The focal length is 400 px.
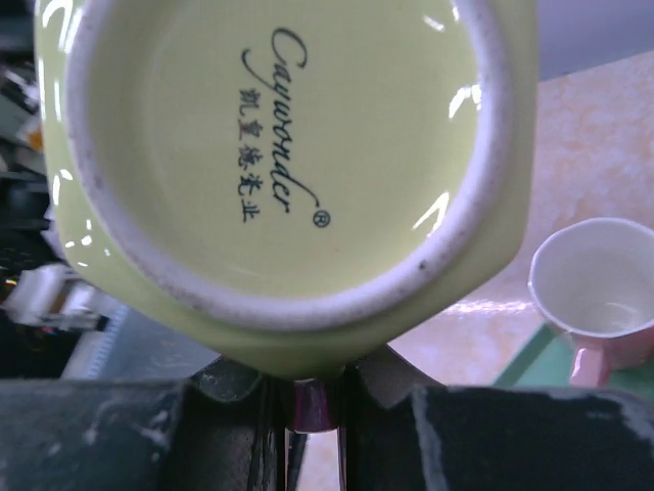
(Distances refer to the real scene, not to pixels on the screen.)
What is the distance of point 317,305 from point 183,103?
4.3 cm

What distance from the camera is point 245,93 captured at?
7.2 cm

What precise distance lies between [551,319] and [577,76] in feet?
1.201

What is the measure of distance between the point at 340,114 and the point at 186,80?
0.028m

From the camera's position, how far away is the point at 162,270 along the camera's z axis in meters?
0.067

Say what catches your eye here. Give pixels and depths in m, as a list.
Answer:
- beige table (603, 143): 0.416 m
- pink mug (598, 301): 0.299 m
- yellow-green mug (277, 153): 0.073 m

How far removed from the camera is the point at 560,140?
1.461 feet

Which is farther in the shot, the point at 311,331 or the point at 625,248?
the point at 625,248

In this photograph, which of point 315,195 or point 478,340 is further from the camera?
point 478,340

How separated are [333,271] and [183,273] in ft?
0.085

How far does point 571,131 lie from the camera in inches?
17.44

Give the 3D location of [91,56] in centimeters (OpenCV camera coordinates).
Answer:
(-3.8, -3.1, 6.4)

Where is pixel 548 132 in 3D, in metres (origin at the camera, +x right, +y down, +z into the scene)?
(0.256, -0.134, 0.459)

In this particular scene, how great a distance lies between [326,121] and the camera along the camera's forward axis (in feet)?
0.240

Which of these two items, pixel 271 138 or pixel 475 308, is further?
pixel 475 308

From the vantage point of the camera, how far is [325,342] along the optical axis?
0.072 metres

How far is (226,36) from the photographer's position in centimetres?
7.0

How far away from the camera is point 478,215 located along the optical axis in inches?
2.77
